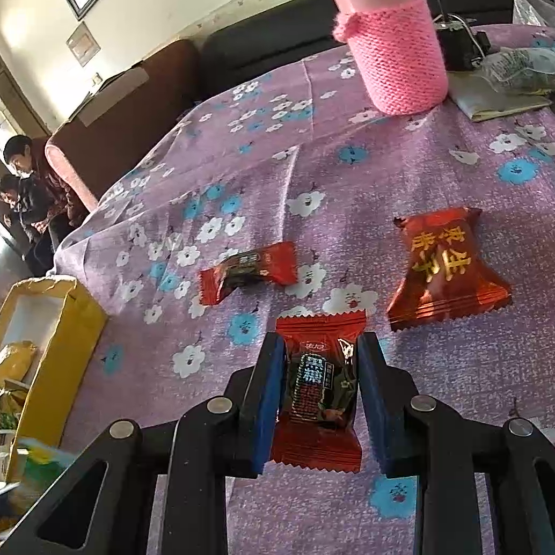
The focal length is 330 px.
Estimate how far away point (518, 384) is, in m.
0.109
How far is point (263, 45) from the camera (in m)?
1.225
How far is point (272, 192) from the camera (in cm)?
24.8
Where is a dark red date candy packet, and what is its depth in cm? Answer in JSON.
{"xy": [275, 262], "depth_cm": 19.7}
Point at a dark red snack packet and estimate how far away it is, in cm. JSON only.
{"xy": [447, 281], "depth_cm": 12.5}
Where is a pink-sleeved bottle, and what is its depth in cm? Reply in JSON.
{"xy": [385, 20], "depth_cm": 20.1}
